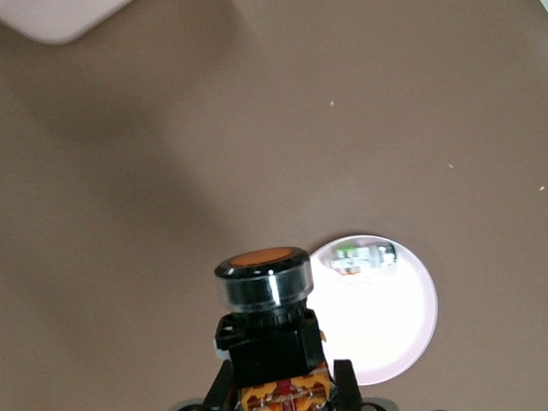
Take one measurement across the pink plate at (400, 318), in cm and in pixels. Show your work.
Physical size ~ 18.6 cm
Edge pixels: (350, 235), (400, 373)
Size in pixels = sqrt((400 - 350)**2 + (373 - 235)**2) = 147 px
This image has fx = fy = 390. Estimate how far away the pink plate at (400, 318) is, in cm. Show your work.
Distance from the camera = focal length * physical size / size in pixels = 390 * 18.6 / 147 = 49.3 cm
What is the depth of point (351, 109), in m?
0.462
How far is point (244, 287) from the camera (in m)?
0.135
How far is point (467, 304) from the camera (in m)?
0.497
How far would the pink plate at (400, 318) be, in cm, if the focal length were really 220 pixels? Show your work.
Distance from the camera = focal length * physical size / size in pixels = 220 * 18.6 / 147 = 27.8 cm
